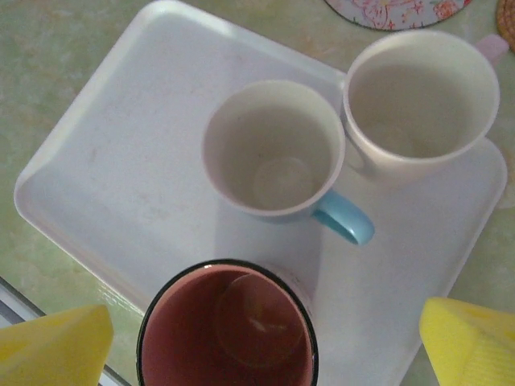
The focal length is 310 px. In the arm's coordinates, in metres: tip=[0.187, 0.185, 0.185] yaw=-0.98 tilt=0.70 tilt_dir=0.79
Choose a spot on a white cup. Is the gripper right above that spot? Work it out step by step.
White cup: at (421, 92)
Going straight down, the gripper lands at: (284, 301)
Error right in the image ≈ 0.092 m
Error up in the image ≈ 0.128 m
Image right, in the arm's axes = (cos(yaw), sin(yaw)) = (cos(-0.98), sin(-0.98)) = (0.557, -0.830)
Image up, in the arm's axes = (-sin(yaw), cos(yaw)) = (0.830, 0.557)
Move = error right · image right + error up · image up = 0.092 · (0.557, -0.830) + 0.128 · (0.830, 0.557) = (0.157, -0.005) m
Goal = tip + move = (0.187, 0.185) + (0.157, -0.005) = (0.344, 0.180) m
Distance to move = √(0.157² + (-0.005)²) = 0.157 m
Lined up (within 0.02 m)? 0.157 ≥ 0.02, so no
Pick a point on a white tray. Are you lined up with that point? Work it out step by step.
White tray: at (115, 188)
Going straight down, the gripper lands at: (284, 301)
Error right in the image ≈ -0.172 m
Error up in the image ≈ 0.095 m
Image right, in the arm's axes = (cos(yaw), sin(yaw)) = (cos(-0.98), sin(-0.98)) = (0.557, -0.830)
Image up, in the arm's axes = (-sin(yaw), cos(yaw)) = (0.830, 0.557)
Move = error right · image right + error up · image up = -0.172 · (0.557, -0.830) + 0.095 · (0.830, 0.557) = (-0.017, 0.196) m
Goal = tip + move = (0.187, 0.185) + (-0.017, 0.196) = (0.170, 0.381) m
Distance to move = √((-0.017)² + 0.196²) = 0.197 m
Lined up (within 0.02 m)? 0.197 ≥ 0.02, so no
